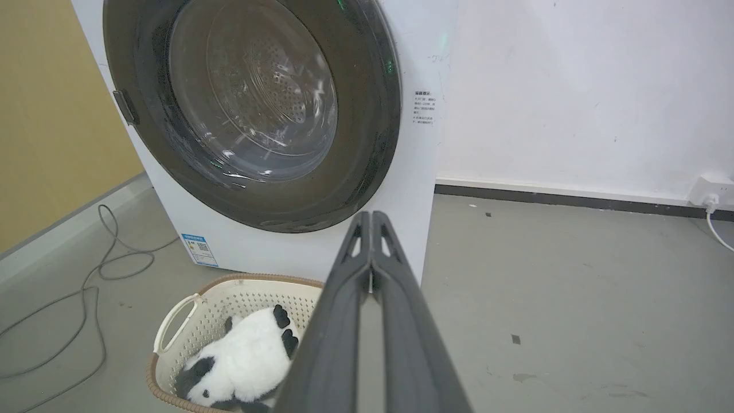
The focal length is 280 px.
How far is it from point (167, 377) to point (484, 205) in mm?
997

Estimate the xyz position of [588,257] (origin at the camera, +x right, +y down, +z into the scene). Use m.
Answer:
(0.646, 0.154, 0.794)

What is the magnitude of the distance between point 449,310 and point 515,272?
0.786 ft

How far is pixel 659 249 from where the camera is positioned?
0.804 meters

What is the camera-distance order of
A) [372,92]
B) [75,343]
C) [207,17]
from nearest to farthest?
[372,92]
[207,17]
[75,343]

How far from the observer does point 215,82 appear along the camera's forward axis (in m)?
0.497

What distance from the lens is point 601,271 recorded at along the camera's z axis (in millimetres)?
751

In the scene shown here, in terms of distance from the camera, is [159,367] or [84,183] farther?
[84,183]

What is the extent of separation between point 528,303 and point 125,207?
1.443 meters

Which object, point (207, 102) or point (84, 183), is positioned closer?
point (207, 102)

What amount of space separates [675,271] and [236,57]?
1192mm

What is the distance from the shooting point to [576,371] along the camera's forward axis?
1.794ft

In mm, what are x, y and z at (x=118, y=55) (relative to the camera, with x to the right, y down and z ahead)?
(-398, -242, 434)

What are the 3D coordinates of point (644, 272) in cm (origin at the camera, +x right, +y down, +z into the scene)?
(76.9, 18.6, 73.8)

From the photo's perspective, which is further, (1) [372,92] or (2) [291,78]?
(2) [291,78]

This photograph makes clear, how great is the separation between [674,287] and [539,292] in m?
0.369

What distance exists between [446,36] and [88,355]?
0.940m

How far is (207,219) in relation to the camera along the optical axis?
2.140 ft

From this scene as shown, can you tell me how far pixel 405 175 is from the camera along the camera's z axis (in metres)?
0.475

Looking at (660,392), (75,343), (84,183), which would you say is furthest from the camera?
(84,183)

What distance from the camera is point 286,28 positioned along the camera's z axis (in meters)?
0.405

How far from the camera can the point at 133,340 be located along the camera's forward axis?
62.4 cm

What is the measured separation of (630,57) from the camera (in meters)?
0.720
